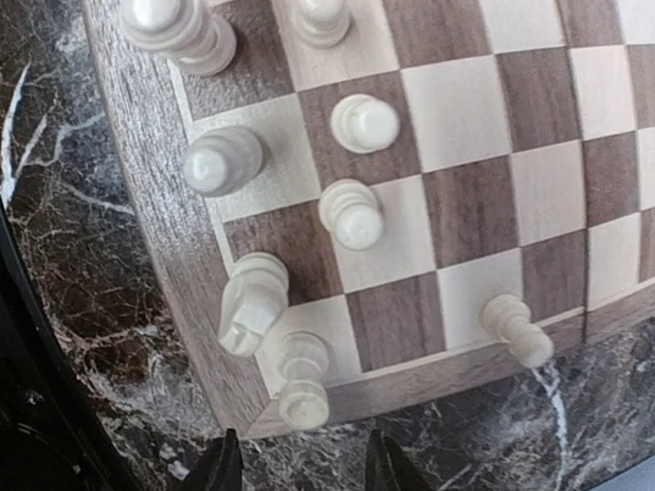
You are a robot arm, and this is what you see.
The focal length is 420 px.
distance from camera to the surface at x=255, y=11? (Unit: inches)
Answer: Estimated at 4.0in.
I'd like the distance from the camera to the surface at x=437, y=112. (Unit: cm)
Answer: Approximately 11.3cm.
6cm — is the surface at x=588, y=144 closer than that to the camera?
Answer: no
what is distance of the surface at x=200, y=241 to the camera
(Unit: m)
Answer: That's 0.119m.
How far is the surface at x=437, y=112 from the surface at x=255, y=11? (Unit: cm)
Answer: It's about 5.8cm.
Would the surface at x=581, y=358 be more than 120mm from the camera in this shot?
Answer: yes
